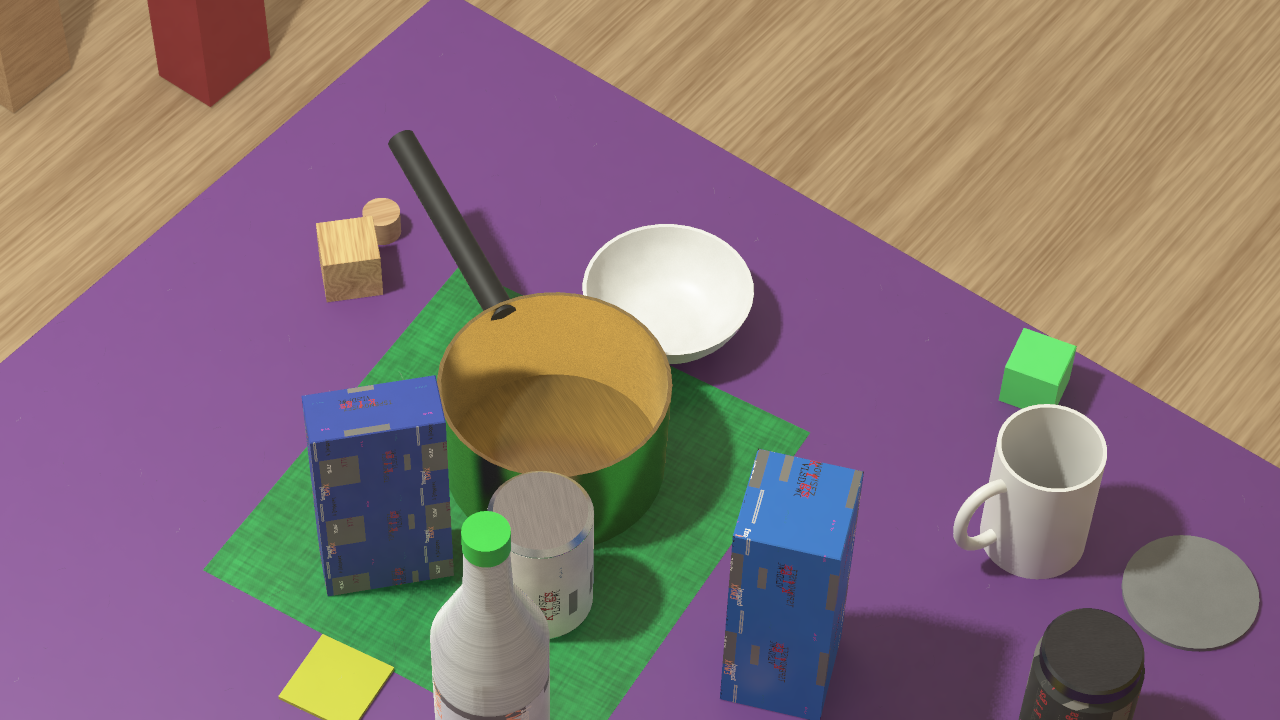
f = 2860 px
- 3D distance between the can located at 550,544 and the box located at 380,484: 12 cm
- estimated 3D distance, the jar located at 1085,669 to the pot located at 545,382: 50 cm
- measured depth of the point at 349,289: 223 cm
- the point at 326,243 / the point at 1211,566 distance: 71 cm
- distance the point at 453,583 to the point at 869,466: 33 cm
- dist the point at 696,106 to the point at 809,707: 163 cm
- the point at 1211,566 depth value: 209 cm
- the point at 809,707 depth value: 199 cm
